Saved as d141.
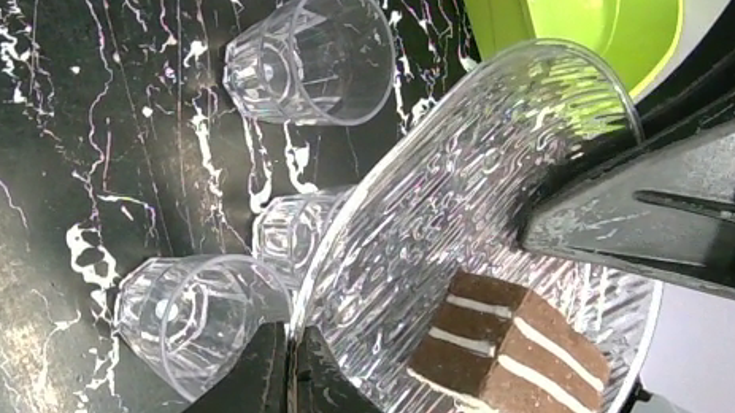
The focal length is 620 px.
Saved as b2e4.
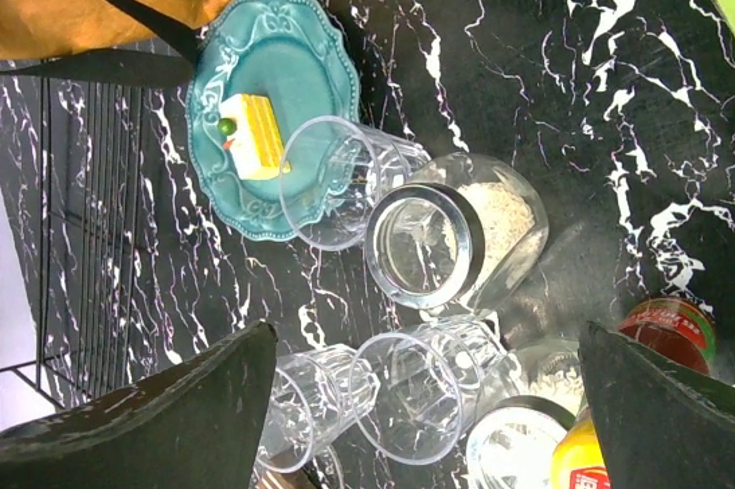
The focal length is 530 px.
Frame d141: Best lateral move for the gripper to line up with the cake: right.
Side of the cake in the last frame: left.
